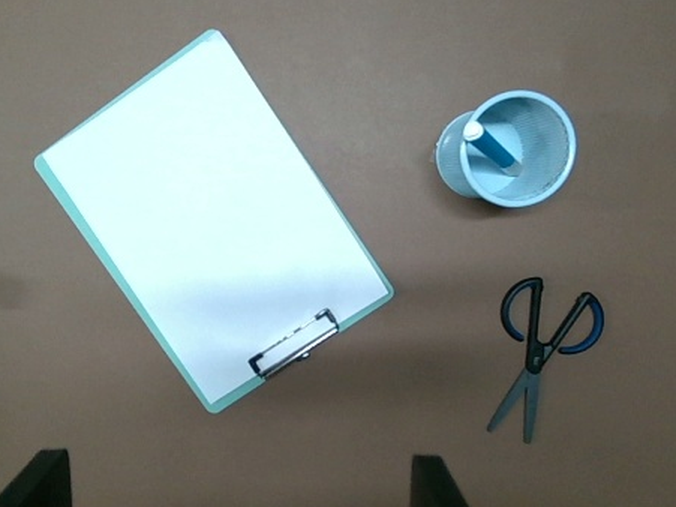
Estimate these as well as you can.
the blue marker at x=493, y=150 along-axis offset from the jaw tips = 340 mm
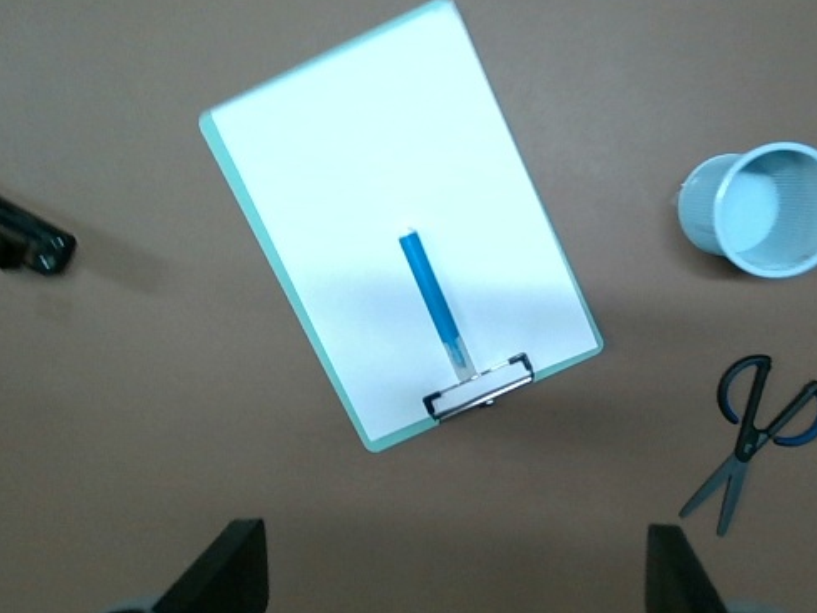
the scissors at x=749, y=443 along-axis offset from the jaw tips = 374 mm
